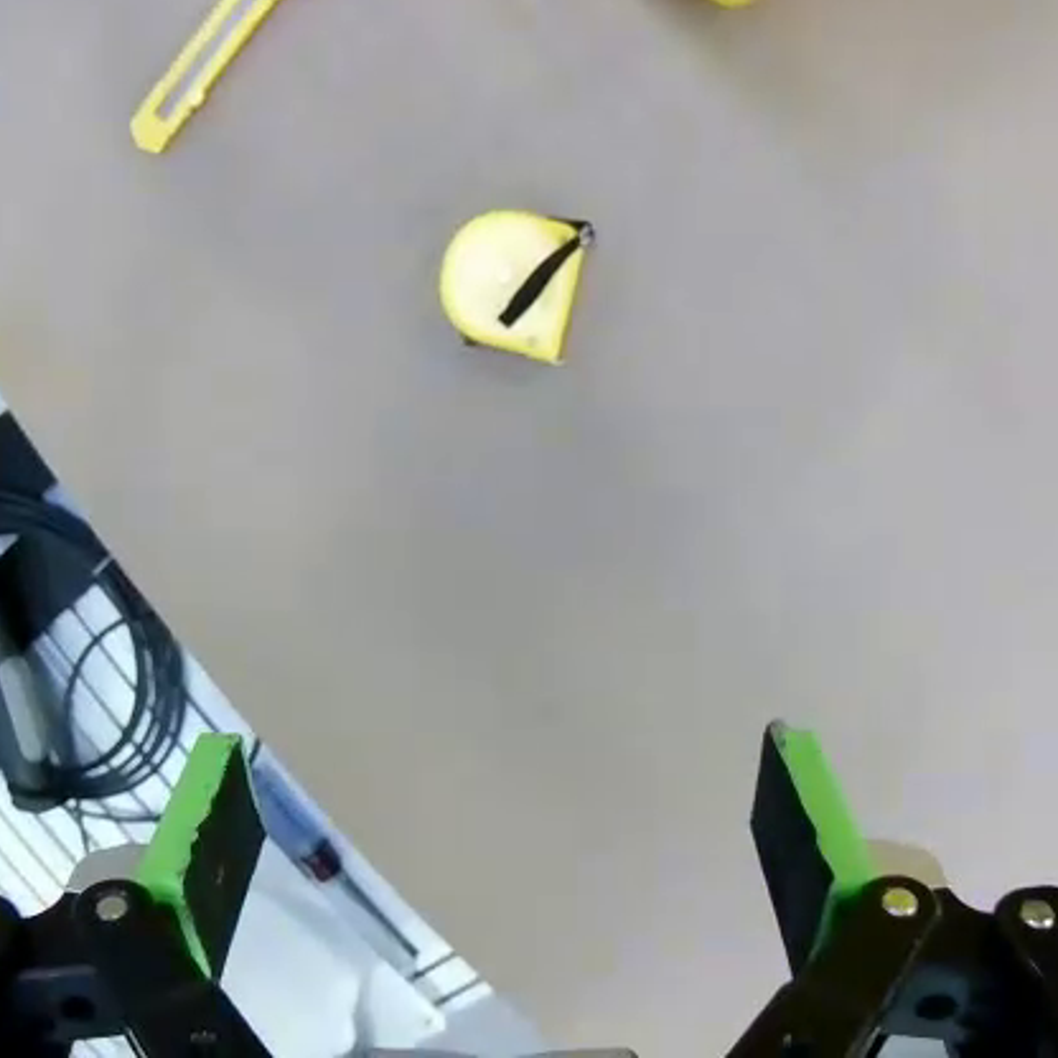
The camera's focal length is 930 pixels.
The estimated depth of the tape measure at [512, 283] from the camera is 38 cm.
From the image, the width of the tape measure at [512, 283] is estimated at 6 cm.
